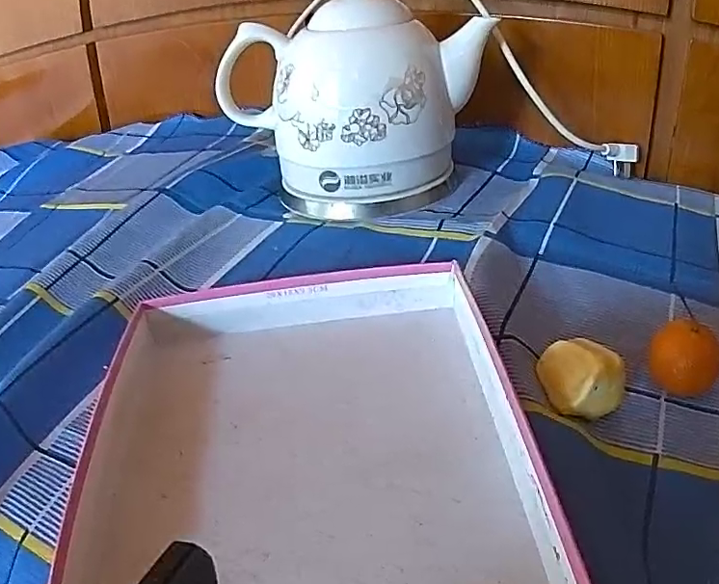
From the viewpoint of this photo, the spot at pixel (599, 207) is 45.5 cm away.
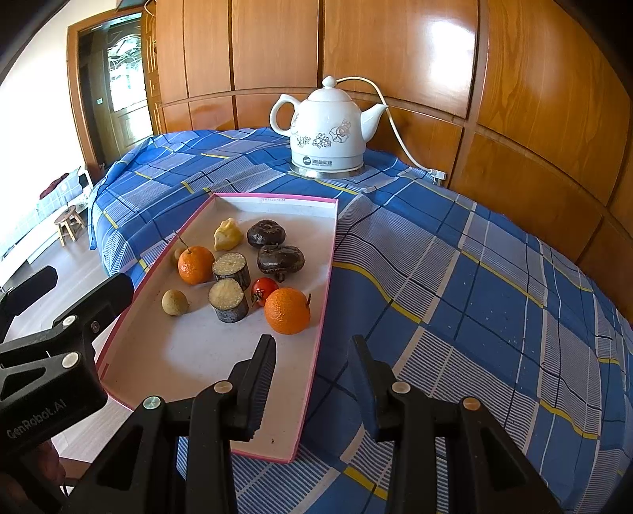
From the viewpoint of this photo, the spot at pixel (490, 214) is 38.0 cm away.
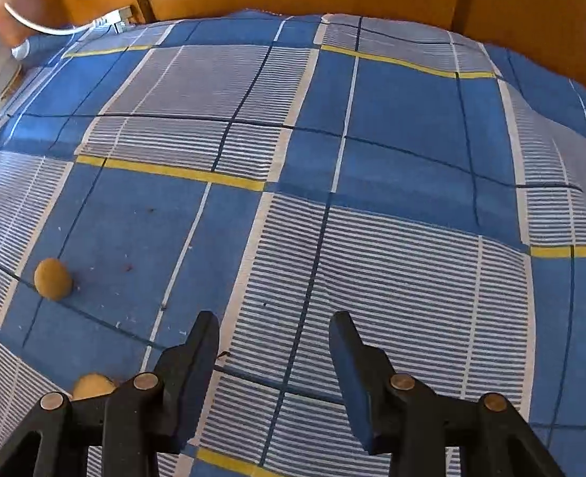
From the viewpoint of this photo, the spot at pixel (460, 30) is 27.4 cm away.
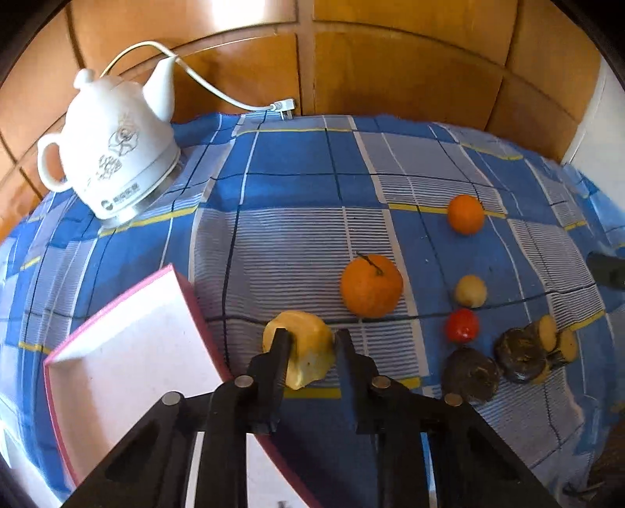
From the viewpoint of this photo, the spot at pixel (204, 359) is 14.2 cm away.
